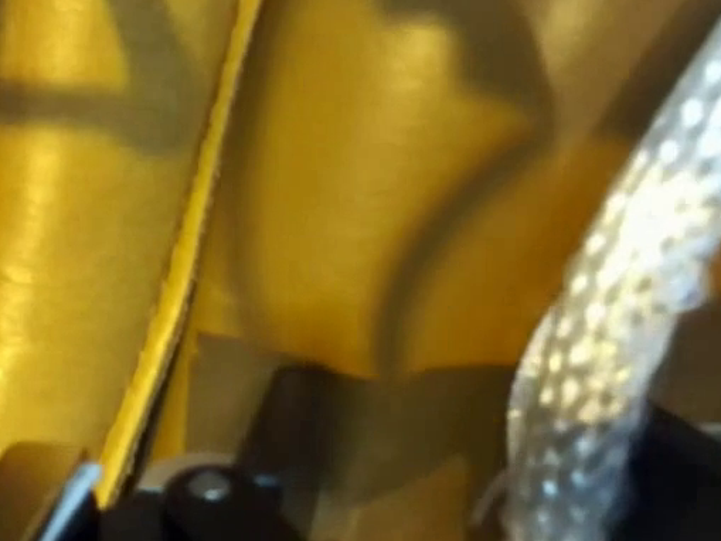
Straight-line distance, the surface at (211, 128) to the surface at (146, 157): 1.1 centimetres.
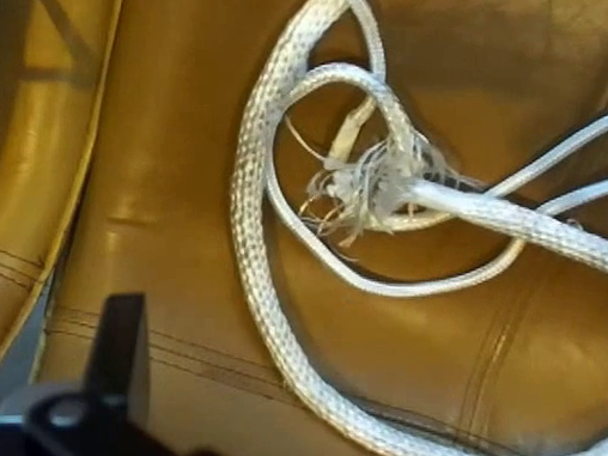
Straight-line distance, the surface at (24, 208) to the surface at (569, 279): 24.7 centimetres.
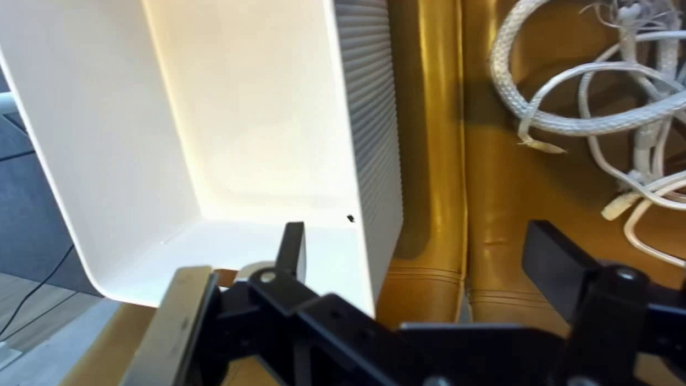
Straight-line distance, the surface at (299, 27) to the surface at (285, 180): 16.2 centimetres.
